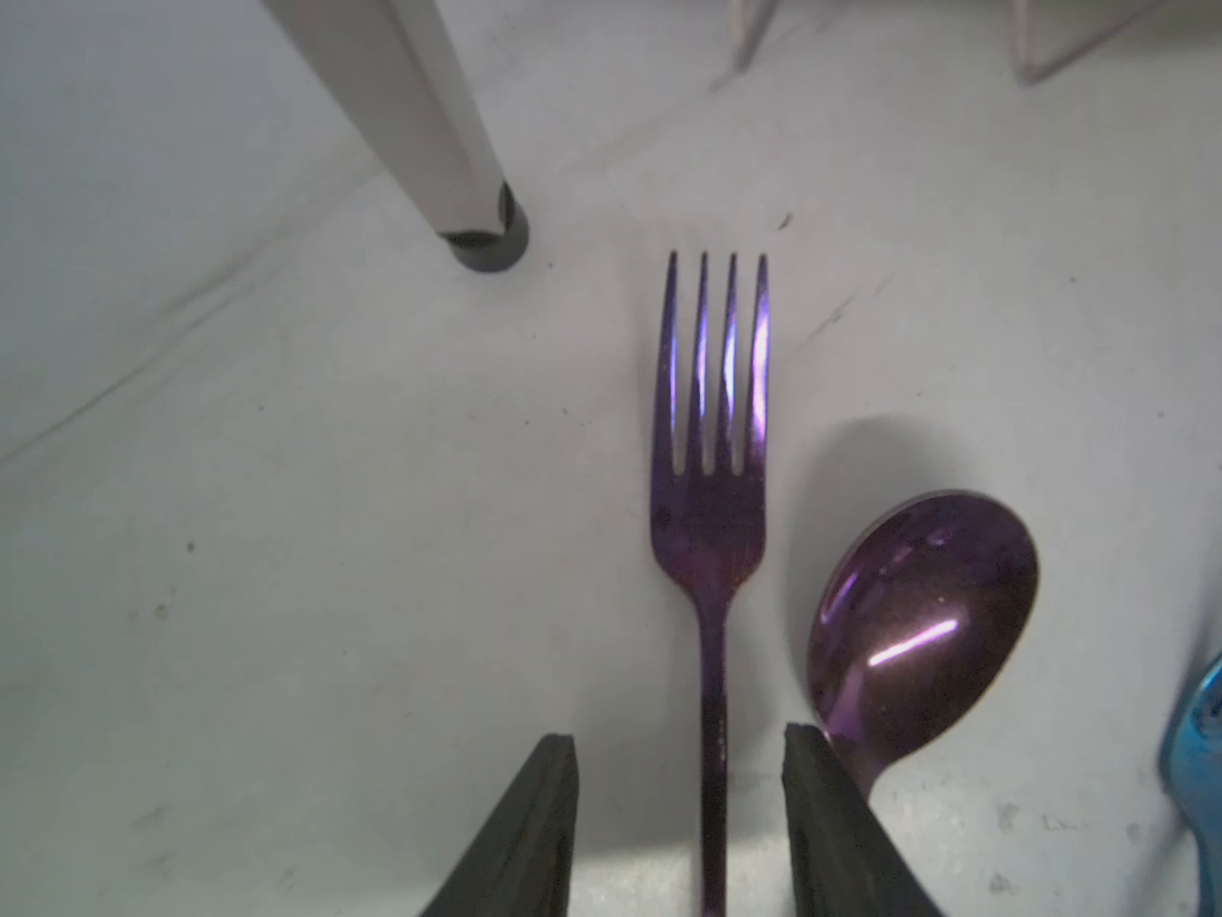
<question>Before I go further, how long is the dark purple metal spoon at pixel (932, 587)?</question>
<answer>My estimate is 4.9 cm.</answer>
